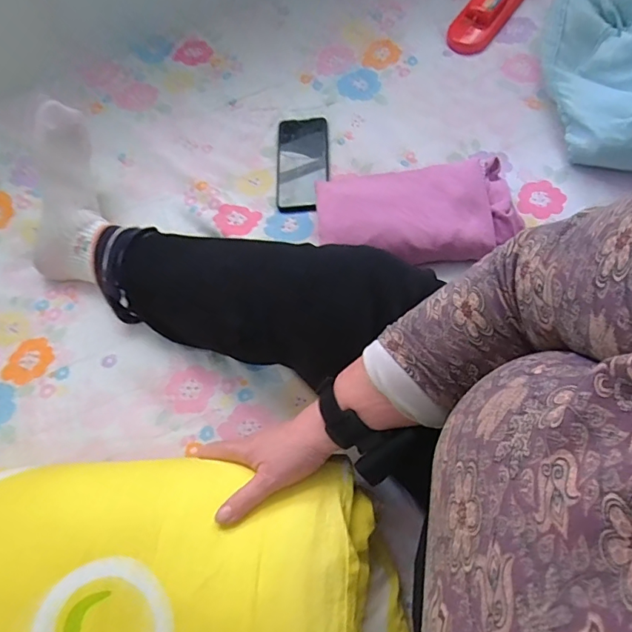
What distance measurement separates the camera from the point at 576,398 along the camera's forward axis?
8.91 inches

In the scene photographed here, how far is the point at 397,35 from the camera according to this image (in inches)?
31.46

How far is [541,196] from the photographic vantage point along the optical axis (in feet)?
2.093

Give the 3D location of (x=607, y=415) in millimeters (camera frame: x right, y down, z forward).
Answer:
(144, 49, 216)

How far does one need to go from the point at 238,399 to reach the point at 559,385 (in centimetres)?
42.1

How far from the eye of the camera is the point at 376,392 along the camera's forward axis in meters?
0.402

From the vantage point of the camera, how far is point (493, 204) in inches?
23.69

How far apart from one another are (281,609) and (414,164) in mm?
594

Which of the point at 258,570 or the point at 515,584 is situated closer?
the point at 515,584

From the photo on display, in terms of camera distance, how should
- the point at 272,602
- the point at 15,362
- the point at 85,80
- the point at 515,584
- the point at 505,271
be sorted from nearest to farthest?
1. the point at 515,584
2. the point at 505,271
3. the point at 272,602
4. the point at 15,362
5. the point at 85,80

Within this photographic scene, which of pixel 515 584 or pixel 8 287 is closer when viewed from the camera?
pixel 515 584

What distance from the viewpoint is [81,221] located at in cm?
67.4

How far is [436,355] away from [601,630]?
21.6cm

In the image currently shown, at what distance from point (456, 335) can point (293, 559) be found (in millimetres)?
239

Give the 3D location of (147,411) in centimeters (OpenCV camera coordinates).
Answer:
(-20.6, 12.0, 61.5)

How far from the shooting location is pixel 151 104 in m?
0.829

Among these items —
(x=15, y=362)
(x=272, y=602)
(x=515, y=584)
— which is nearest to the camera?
(x=515, y=584)

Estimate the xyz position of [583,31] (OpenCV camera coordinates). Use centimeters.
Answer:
(39.6, -42.0, 65.7)

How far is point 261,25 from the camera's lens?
86.1 centimetres

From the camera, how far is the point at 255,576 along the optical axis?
1.349 feet

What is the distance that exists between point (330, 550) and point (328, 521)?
24mm

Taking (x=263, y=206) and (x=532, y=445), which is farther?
(x=263, y=206)

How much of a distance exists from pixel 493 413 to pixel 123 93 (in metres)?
0.826
